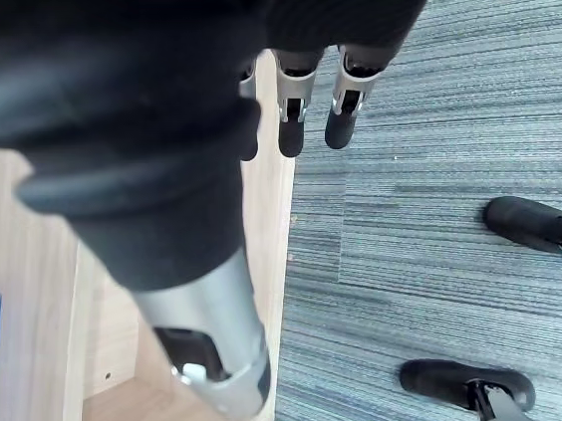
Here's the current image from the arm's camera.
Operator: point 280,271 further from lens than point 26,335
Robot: yes
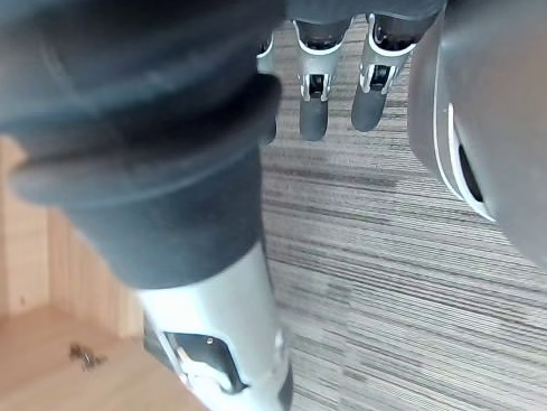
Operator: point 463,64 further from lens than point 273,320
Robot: yes
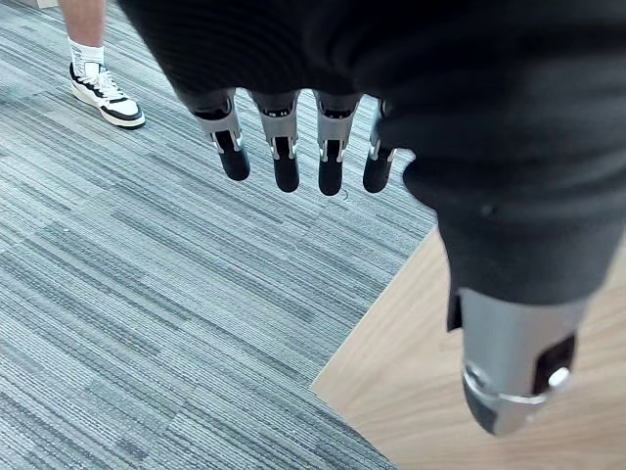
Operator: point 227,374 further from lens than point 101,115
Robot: no
